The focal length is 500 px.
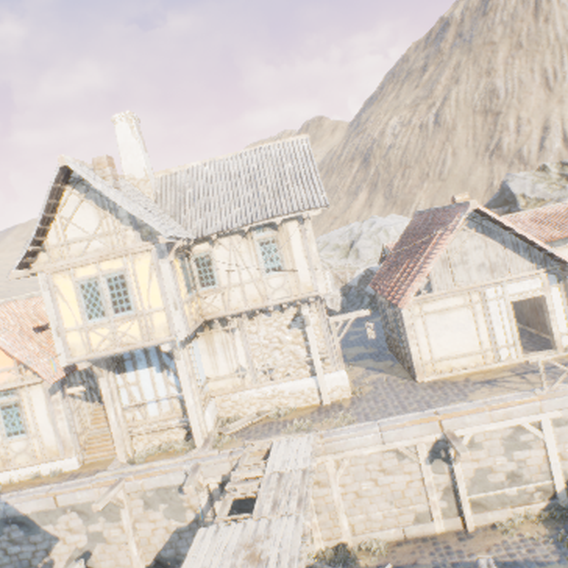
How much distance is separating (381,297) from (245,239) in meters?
7.67

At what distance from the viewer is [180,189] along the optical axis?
19.1 m

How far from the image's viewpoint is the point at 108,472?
16.1 m

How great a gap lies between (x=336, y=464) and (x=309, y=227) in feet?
26.0

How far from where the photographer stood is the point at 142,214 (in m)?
14.4

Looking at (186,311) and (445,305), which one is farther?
(445,305)

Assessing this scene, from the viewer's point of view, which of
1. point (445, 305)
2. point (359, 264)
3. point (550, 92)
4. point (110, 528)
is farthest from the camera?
point (550, 92)

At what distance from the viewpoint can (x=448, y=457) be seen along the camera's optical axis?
15.4 meters

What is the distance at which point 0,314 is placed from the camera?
1766cm

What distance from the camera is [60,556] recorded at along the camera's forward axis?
52.5 ft

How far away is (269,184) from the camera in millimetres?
18469

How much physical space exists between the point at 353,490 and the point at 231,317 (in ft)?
23.2

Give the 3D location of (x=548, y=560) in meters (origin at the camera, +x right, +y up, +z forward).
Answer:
(6.69, -7.02, 13.58)

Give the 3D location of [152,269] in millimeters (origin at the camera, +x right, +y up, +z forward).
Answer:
(-4070, 483, 15045)

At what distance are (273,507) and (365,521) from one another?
513cm

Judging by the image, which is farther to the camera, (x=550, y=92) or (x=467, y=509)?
(x=550, y=92)

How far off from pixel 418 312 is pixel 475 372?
2.89 metres

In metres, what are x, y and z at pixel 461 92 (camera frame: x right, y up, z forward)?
(25.76, 28.22, 73.62)

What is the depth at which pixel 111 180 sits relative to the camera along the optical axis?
15.3 m

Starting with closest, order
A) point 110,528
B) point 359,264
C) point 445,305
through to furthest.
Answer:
1. point 110,528
2. point 445,305
3. point 359,264

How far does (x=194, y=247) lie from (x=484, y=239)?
1039cm

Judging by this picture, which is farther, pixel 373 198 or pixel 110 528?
pixel 373 198

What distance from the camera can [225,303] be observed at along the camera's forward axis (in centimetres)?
1819
